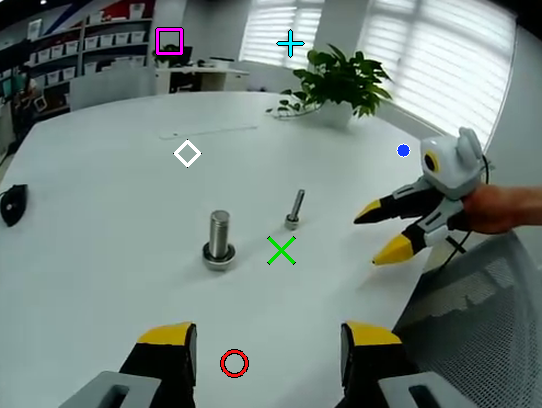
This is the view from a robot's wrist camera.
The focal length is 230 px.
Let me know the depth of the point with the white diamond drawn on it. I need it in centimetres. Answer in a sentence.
Relative to the camera, the point with the white diamond drawn on it sits at a depth of 46.7cm.

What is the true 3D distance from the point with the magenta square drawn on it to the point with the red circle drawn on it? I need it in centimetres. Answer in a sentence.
From the point with the magenta square drawn on it to the point with the red circle drawn on it it is 517.0cm.

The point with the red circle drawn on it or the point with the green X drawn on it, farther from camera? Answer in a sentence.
Measured from the camera, the farther of the point with the red circle drawn on it and the point with the green X drawn on it is the point with the green X drawn on it.

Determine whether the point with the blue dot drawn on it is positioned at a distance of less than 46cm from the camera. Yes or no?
No

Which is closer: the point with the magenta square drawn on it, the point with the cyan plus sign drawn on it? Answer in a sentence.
Of the point with the magenta square drawn on it and the point with the cyan plus sign drawn on it, the one in front from the camera's view is the point with the cyan plus sign drawn on it.

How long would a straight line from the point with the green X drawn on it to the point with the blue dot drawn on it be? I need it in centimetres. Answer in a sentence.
The distance separating the point with the green X drawn on it and the point with the blue dot drawn on it is roughly 100.8cm.

